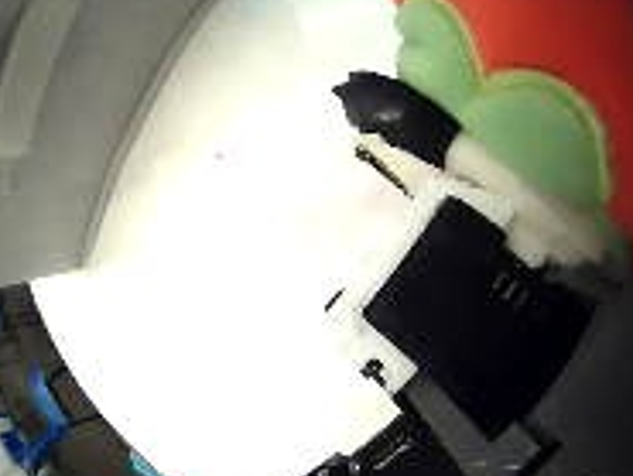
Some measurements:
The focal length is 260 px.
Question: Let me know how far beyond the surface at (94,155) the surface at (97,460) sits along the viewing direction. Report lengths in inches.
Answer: Roughly 50.4 in.

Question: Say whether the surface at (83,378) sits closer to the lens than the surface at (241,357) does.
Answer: No.

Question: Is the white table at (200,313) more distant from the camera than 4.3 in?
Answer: Yes.

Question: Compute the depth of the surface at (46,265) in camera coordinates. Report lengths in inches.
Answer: Roughly 5.3 in.

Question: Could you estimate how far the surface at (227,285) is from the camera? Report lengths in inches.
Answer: Roughly 5.7 in.

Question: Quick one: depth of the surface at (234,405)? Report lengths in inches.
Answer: Roughly 5.9 in.

